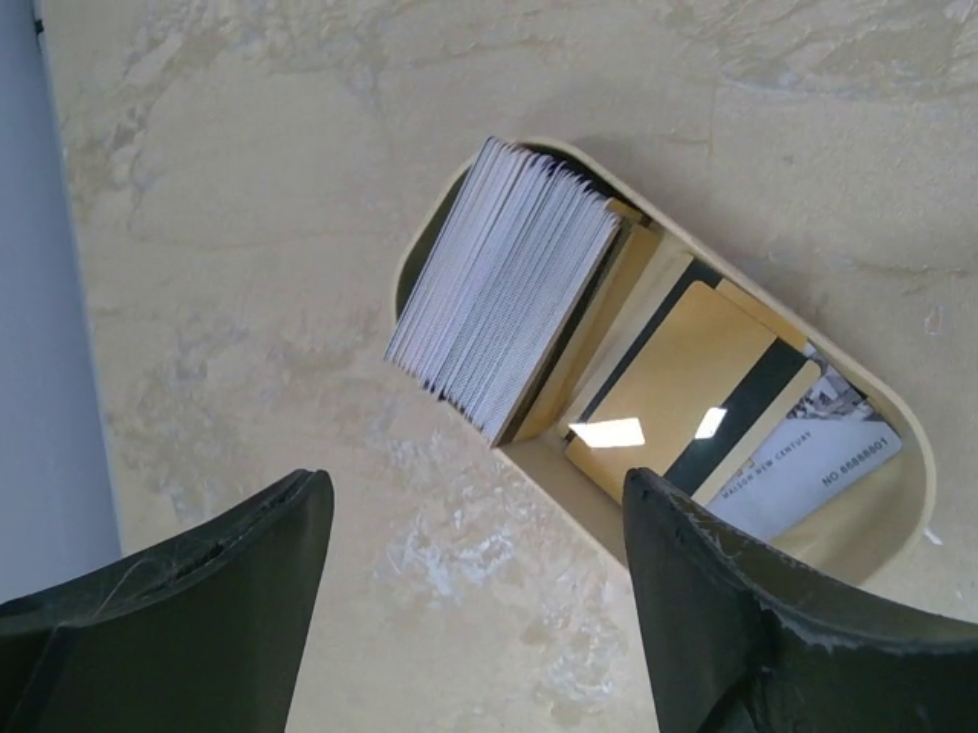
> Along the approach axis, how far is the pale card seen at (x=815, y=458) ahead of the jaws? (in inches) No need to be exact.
Roughly 2 in
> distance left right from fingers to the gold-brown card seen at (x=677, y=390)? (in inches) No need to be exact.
3 in right
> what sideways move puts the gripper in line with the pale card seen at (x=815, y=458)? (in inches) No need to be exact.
4 in right
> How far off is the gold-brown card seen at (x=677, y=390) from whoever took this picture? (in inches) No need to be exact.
Roughly 10 in
